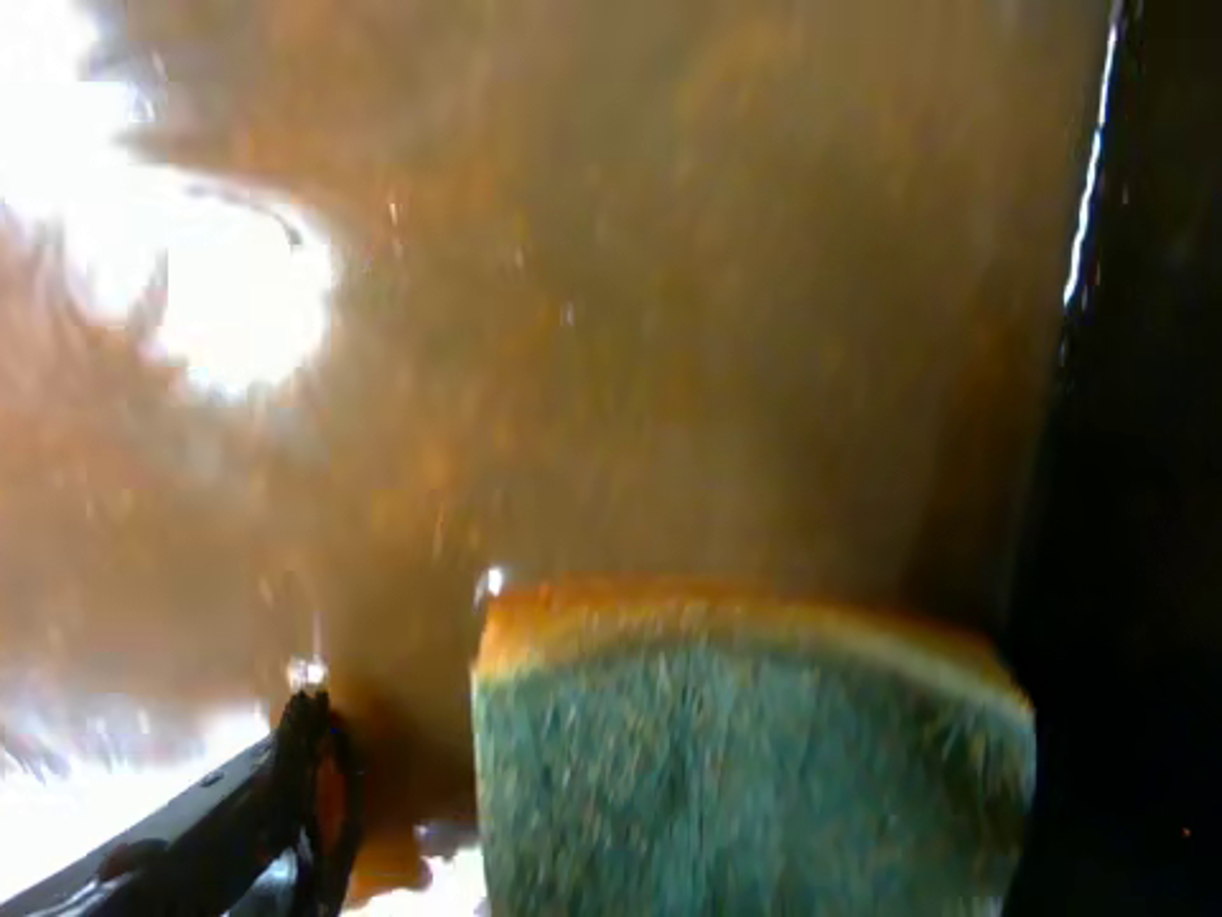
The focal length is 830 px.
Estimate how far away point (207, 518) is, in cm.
9.2
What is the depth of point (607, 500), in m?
0.10
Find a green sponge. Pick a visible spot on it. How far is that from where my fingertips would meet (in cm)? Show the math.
Where the fingertips would meet: pixel (652, 753), depth ≈ 9.5 cm
Green sponge: pixel (747, 752), depth ≈ 8.4 cm
Ahead = object depth - fingertip depth = 8.4 - 9.5 = -1.1 cm
Right of the fingertips ≈ 1.0 cm
Down from the fingertips ≈ -0.4 cm
Straight-line distance = sqrt(ahead^2 + right^2 + down^2) = sqrt((-1.1)^2 + 1.0^2 + (-0.4)^2) = 1.5 cm
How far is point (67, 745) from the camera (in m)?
0.09
